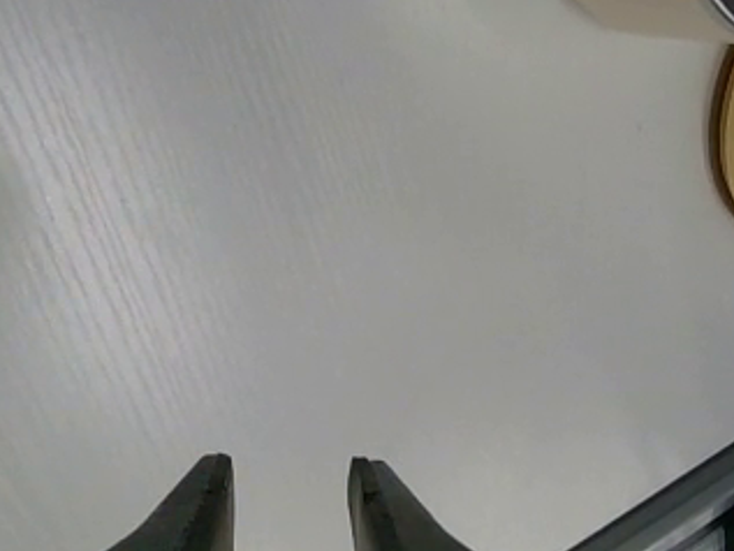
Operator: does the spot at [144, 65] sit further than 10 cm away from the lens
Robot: Yes
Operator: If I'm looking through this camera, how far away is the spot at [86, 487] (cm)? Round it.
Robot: 27 cm
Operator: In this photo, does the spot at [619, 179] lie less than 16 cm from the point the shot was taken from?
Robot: No
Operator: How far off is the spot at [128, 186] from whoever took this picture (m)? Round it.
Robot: 0.26 m
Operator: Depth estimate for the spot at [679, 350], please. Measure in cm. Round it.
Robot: 40 cm
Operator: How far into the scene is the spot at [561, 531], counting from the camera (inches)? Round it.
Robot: 15 in
